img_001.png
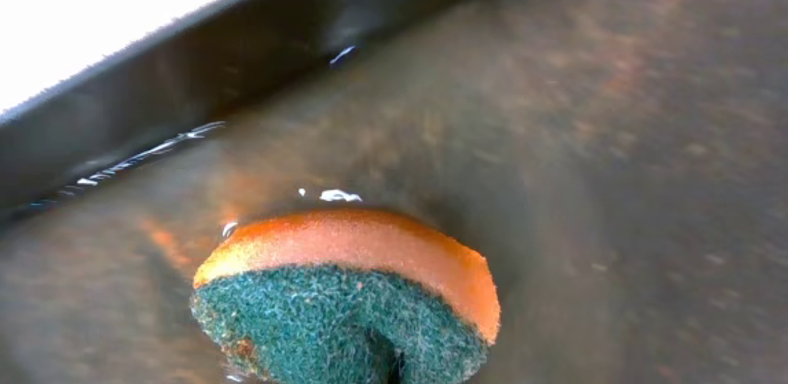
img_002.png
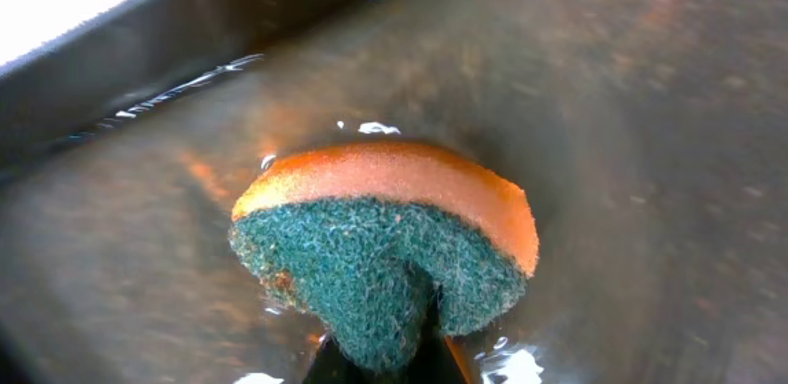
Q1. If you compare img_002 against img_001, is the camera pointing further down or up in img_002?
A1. Down

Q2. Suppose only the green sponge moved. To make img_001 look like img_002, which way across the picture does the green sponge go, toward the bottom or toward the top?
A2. Toward the top

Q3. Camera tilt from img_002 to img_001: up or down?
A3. Up

